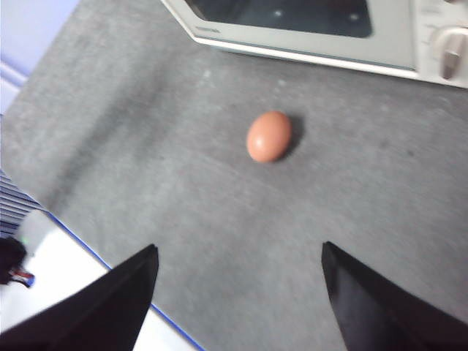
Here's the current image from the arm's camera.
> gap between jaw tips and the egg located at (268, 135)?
23.3 cm away.
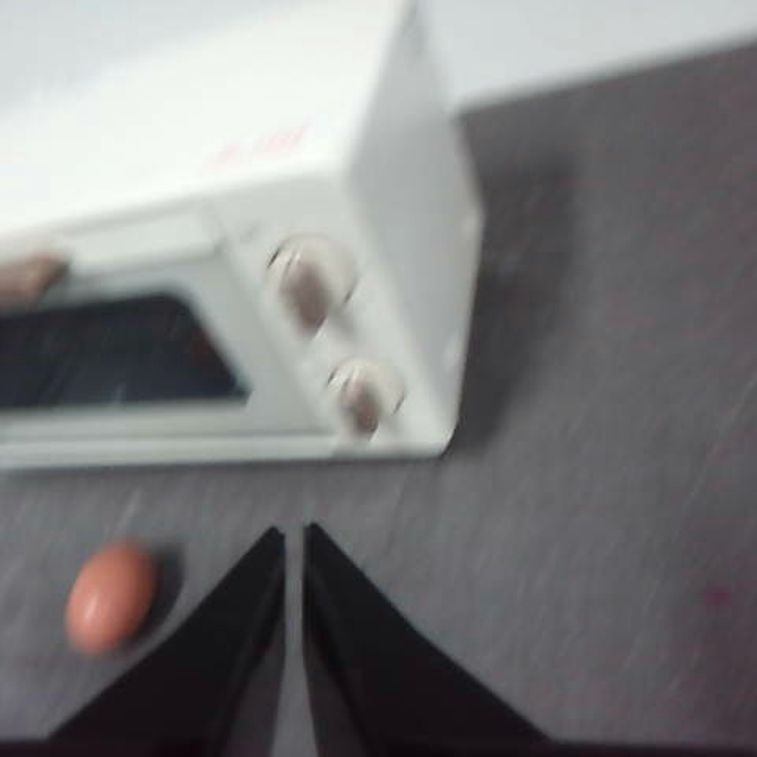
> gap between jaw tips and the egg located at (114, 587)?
28.4 cm away.
